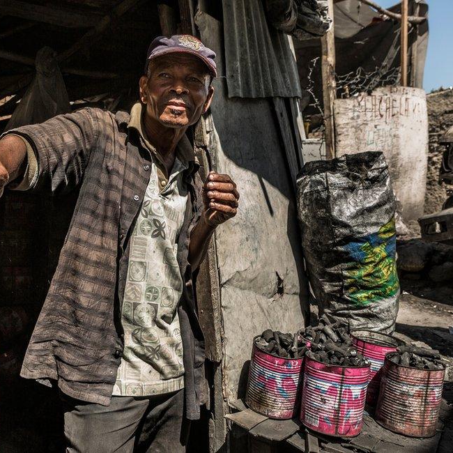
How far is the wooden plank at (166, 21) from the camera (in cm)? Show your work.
Endpoints: (164, 3), (170, 35)
Actual span ~ 21.6 cm
Apparent span = sqrt((170 - 164)**2 + (35 - 3)**2) = 33 px
Focal length ~ 460 px
Depth = focal length * actual span / apparent span = 460 * 21.6 / 33 = 301.1 cm
